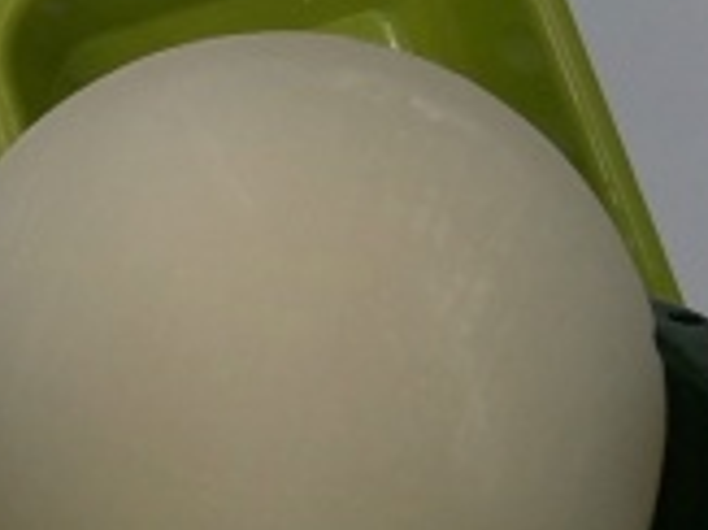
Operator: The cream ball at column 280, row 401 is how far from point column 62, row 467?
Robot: Approximately 0.018 metres.
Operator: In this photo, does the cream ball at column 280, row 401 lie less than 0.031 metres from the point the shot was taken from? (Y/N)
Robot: N.
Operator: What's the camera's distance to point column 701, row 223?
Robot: Approximately 0.189 metres.
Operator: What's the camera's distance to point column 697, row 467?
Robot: Approximately 0.084 metres.
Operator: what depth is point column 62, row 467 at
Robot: Approximately 0.071 metres.
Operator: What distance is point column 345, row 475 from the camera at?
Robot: Approximately 0.072 metres.
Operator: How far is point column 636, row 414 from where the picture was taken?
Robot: Approximately 0.084 metres.
